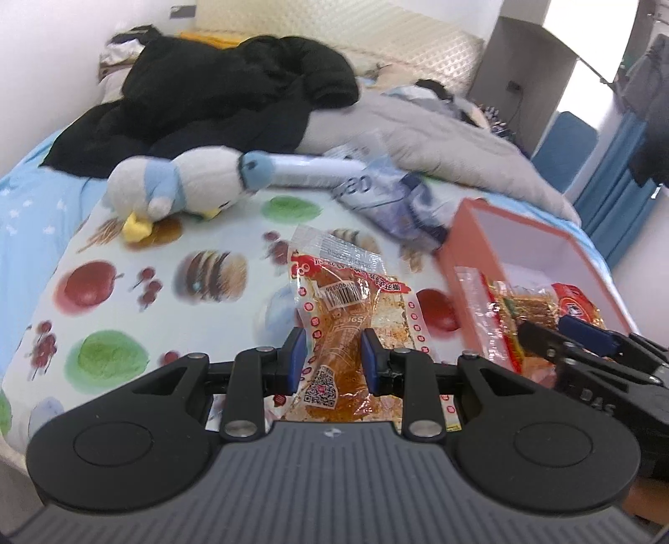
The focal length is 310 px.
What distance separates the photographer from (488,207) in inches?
19.25

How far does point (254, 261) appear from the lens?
42.6 centimetres

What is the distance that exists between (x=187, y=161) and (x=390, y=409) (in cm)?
40.9

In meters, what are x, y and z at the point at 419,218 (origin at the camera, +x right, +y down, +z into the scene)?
(0.142, -0.074, 0.504)

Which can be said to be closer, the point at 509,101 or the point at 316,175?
the point at 316,175

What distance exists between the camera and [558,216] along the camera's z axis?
81.6 cm

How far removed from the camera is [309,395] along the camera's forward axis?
13.3cm

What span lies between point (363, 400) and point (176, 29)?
217.2cm

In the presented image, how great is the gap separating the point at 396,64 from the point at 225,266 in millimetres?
1747

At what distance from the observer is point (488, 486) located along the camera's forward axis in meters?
0.04

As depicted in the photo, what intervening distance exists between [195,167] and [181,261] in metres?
0.13

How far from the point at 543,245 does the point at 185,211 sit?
2.218 feet

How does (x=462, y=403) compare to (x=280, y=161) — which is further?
(x=280, y=161)

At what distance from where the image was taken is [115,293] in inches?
12.80

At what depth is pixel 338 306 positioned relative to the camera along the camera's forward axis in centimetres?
16.1

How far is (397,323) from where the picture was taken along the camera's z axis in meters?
0.17

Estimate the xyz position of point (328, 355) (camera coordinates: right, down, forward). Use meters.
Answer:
(-0.003, 0.044, 0.144)

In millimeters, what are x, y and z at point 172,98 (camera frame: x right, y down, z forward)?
(-325, -330, 505)

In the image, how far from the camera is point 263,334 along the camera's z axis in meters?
0.35

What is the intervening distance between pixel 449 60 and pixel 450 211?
5.415 ft

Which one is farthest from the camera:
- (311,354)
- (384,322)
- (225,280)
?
(225,280)

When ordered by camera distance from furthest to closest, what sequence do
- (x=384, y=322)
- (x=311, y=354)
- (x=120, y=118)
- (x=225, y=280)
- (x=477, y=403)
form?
1. (x=120, y=118)
2. (x=225, y=280)
3. (x=384, y=322)
4. (x=311, y=354)
5. (x=477, y=403)

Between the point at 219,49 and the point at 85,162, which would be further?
the point at 219,49
